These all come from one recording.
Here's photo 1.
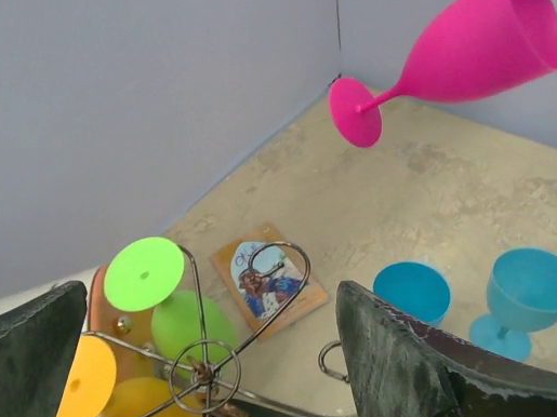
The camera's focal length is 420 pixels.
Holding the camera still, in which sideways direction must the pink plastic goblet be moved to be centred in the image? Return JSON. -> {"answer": "left"}
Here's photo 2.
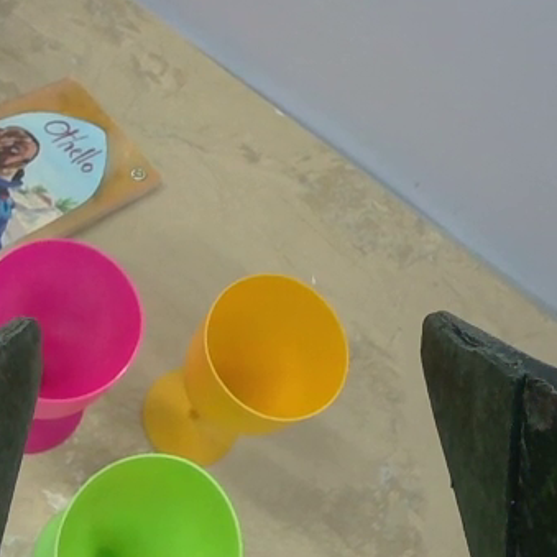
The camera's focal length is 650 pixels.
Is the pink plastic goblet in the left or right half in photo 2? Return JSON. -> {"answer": "left"}
